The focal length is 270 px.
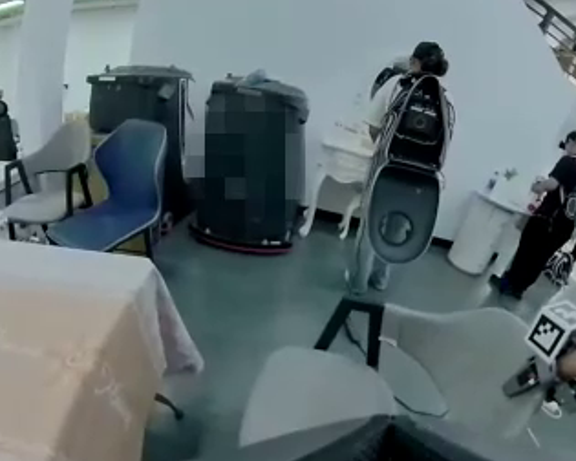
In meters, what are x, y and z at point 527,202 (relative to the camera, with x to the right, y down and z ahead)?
(2.077, -0.358, 1.874)

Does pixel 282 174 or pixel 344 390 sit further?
pixel 282 174

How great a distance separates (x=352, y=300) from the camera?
2.201ft

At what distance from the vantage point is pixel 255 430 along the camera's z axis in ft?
1.671

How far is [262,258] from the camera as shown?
188.3 cm

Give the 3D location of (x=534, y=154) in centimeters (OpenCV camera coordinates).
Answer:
(222.1, -85.7, 192.7)

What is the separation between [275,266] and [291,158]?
67.4 centimetres

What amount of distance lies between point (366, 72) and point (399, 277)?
160.7 cm

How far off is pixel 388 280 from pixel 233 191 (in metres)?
1.189

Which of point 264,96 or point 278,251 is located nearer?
point 264,96

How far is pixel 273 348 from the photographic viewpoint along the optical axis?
1.236m

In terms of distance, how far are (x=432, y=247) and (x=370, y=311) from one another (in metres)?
2.141

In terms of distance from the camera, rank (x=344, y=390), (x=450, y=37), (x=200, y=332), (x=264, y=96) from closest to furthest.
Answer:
(x=344, y=390) → (x=200, y=332) → (x=264, y=96) → (x=450, y=37)

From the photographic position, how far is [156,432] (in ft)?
2.788

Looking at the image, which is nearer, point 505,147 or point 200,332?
point 200,332

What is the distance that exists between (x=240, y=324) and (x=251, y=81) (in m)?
1.240

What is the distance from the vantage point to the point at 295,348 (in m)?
0.726

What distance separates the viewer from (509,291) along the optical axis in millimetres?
1860

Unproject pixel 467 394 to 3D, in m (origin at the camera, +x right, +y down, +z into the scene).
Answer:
(0.360, 0.347, 0.429)

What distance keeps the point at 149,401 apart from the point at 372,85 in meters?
2.303

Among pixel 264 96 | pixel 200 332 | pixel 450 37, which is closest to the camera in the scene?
pixel 200 332

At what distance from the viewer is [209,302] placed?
147.1cm

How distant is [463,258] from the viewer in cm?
210.9
